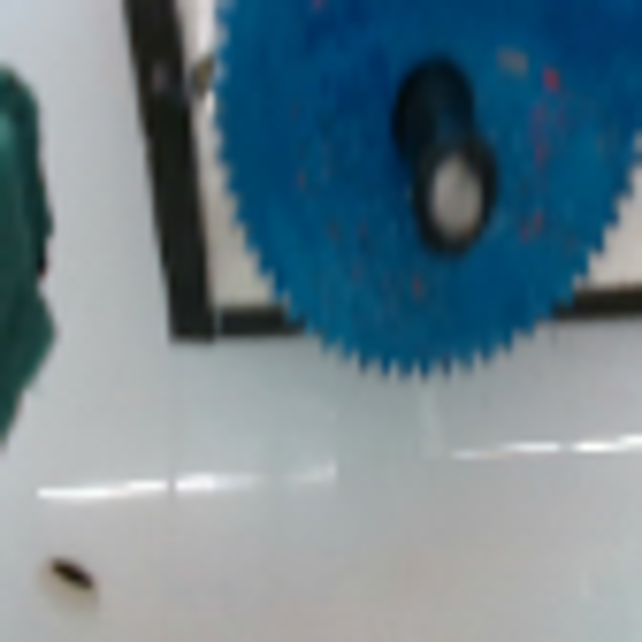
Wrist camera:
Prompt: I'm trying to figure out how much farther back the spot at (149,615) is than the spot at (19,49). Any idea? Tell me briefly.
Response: It's 9.9 cm deeper.

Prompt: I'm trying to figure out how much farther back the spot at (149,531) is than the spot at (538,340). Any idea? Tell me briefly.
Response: It's 4.5 cm deeper.

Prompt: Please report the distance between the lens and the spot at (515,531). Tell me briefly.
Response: Maybe 31.7 cm.

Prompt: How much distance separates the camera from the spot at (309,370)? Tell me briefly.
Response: Looks like 29.1 cm.

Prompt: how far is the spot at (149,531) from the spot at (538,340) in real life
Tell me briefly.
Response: Estimated: 25.2 cm.

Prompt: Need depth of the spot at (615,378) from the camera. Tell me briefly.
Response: Roughly 28.8 cm.

